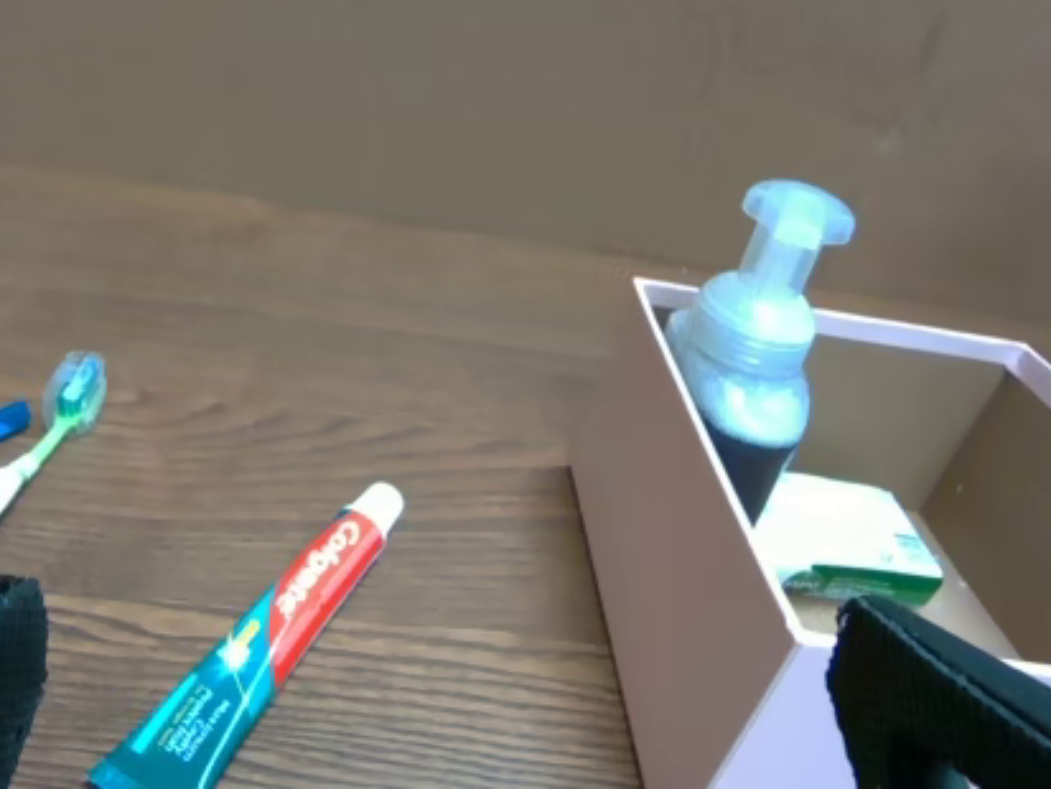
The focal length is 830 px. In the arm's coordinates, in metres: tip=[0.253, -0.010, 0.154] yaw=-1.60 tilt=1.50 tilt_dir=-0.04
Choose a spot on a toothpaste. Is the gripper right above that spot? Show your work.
Toothpaste: at (255, 635)
Going straight down, the gripper lands: below the image
Error right in the image ≈ -0.029 m
Error up in the image ≈ 0.118 m
Image right, in the arm's axes = (cos(yaw), sin(yaw)) = (cos(-1.60), sin(-1.60)) = (-0.029, -1.000)
Image up, in the arm's axes = (-sin(yaw), cos(yaw)) = (1.000, -0.029)
Move = error right × image right + error up × image up = -0.029 × (-0.029, -1.000) + 0.118 × (1.000, -0.029) = (0.119, 0.026) m
Target = tip + move = (0.253, -0.010) + (0.119, 0.026) = (0.372, 0.016) m
Length of the move = √(0.119² + 0.026²) = 0.122 m
Lined up (within 0.02 m)? 0.122 ≥ 0.02, so no
